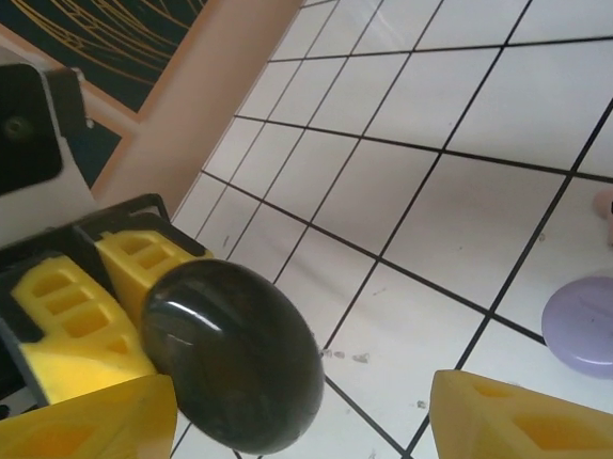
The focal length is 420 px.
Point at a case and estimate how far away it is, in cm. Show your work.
Pixel: (235, 352)
Opposite edges: (183, 266), (291, 444)
Span in pixels = sqrt((291 - 183)^2 + (444 - 266)^2) = 208 px
Actual span ≈ 4.6 cm
Distance from the camera = focal length * actual span / span in pixels = 420 * 4.6 / 208 = 9.3 cm
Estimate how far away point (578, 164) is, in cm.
25.6
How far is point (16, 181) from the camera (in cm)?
14.0
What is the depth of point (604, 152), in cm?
24.8
